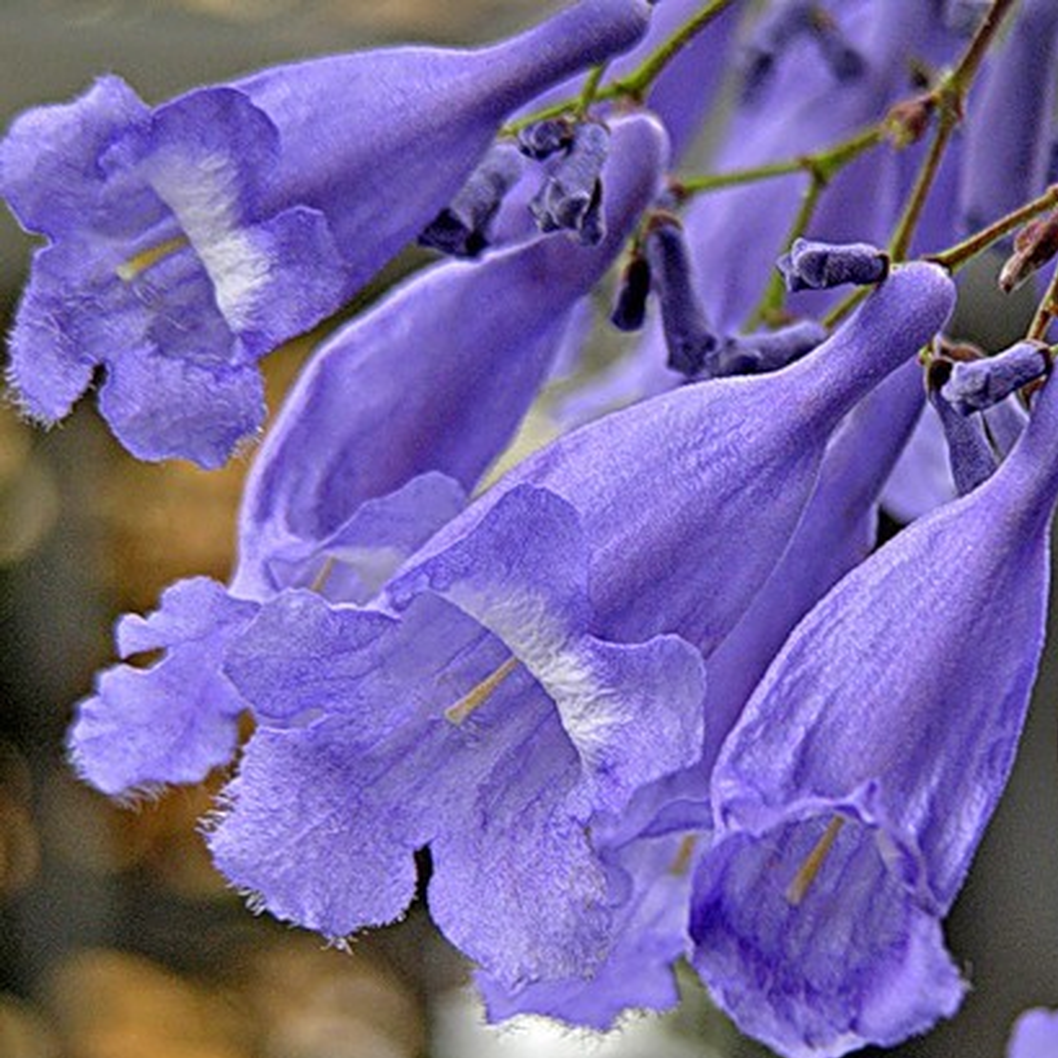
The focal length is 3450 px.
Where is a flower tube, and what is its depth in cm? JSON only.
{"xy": [883, 761], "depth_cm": 17.3}
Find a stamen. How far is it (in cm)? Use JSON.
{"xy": [813, 862], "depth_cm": 17.7}
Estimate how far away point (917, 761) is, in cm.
17.4
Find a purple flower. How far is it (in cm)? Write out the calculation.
Location: (534, 666)
Edges: (285, 914), (932, 267)
Span in pixels = √((932 − 285)² + (914 − 267)²) = 915 px
True span ≈ 4.7 cm
Depth = focal length × true span ÷ span in pixels = 3450 × 4.7 ÷ 915 = 17.7 cm
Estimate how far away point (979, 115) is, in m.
0.229
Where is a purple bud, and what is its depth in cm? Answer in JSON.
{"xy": [679, 298], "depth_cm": 20.5}
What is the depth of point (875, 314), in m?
0.191
